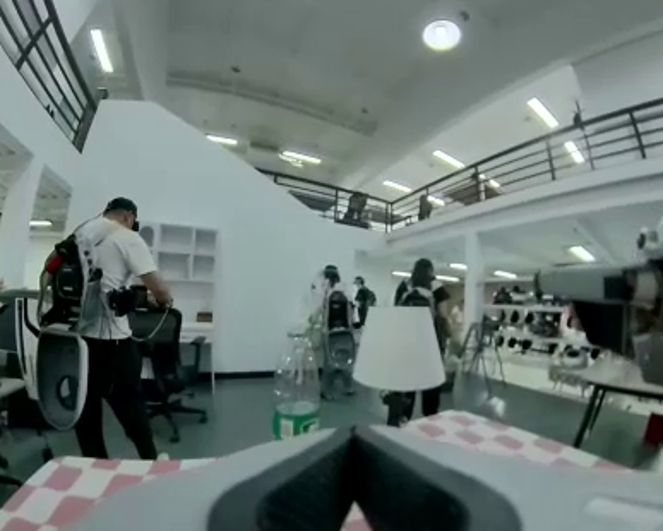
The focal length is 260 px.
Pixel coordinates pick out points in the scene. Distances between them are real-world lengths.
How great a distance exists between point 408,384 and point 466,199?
14.529 ft

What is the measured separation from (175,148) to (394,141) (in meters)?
4.393

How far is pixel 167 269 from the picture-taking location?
252.8 centimetres

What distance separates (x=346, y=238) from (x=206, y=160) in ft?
6.903

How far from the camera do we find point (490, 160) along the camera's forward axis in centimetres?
344.9

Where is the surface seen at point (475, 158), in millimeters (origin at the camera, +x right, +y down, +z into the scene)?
(3565, -2797, 5847)

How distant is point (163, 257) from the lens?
8.275 ft

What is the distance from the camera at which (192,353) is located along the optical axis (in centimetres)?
255.4

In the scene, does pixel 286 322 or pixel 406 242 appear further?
pixel 406 242

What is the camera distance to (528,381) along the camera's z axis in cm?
286.7

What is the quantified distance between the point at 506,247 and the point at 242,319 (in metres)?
4.526

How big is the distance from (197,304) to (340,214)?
3.540m

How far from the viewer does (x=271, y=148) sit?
21.271ft

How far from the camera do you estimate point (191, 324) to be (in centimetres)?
245.3

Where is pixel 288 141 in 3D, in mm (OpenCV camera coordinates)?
(-1125, -3268, 6531)

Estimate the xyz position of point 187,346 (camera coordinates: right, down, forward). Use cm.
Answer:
(-159.2, 85.5, 254.2)

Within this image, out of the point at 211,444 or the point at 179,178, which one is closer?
the point at 211,444

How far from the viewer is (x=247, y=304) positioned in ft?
9.529

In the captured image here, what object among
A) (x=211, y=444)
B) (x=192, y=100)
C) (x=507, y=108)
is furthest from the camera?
(x=192, y=100)

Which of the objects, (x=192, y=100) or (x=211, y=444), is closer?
(x=211, y=444)

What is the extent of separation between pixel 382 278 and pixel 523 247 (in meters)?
3.234

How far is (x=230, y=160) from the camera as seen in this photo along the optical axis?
2960 millimetres

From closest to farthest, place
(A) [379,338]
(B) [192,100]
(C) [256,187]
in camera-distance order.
1. (A) [379,338]
2. (C) [256,187]
3. (B) [192,100]
